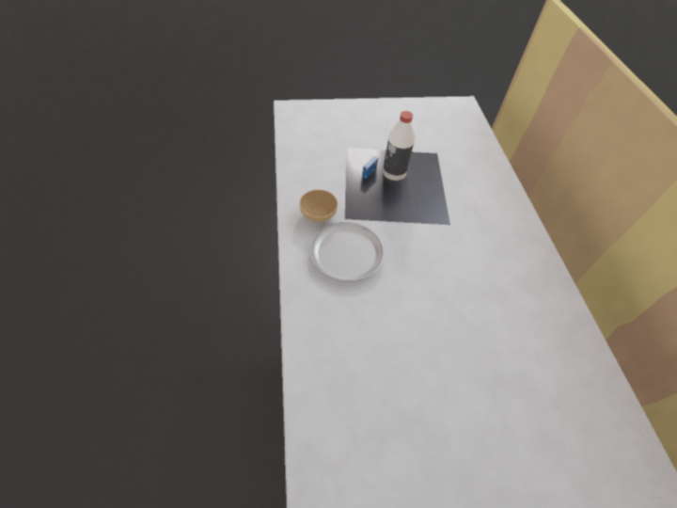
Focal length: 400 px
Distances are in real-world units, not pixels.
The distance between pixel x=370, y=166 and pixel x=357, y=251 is 9.9 in.
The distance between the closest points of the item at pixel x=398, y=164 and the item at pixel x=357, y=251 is 7.4 in.
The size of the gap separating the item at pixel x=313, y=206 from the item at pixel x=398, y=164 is 6.9 in.
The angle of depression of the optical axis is 54°.
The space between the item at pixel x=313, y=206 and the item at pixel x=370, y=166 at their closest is 5.1 in.
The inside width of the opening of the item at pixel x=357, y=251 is 6.2 in.
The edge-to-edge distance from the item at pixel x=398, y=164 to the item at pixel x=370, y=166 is 0.6 in.
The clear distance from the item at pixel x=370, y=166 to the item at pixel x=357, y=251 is 6.5 in.
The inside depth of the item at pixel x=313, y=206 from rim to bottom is 1.4 in.
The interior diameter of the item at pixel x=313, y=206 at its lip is 3.3 in.
